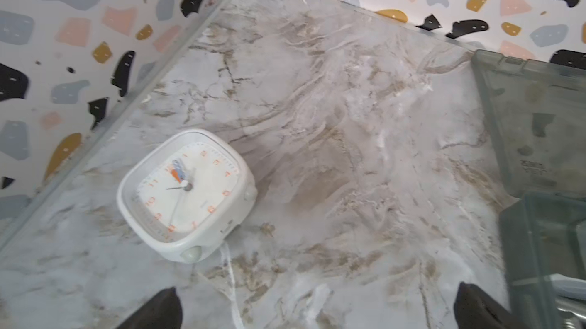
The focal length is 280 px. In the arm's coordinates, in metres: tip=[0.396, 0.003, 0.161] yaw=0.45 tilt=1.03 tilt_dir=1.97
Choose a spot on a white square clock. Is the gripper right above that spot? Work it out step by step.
White square clock: at (184, 192)
Where the gripper would land: (302, 323)
Offset right in the image ~ -0.100 m
Offset up in the image ~ 0.087 m
Image right, in the arm's axes = (cos(yaw), sin(yaw)) = (cos(0.45), sin(0.45)) = (0.900, 0.435)
Image up, in the arm's axes = (-sin(yaw), cos(yaw)) = (-0.435, 0.900)
Move = offset right * image right + offset up * image up = -0.100 * (0.900, 0.435) + 0.087 * (-0.435, 0.900) = (-0.128, 0.035) m
Goal = tip + move = (0.396, 0.003) + (-0.128, 0.035) = (0.268, 0.038) m
Distance to move = sqrt((-0.128)**2 + 0.035**2) = 0.133 m
Lined up (within 0.02 m)? 0.133 >= 0.02, so no
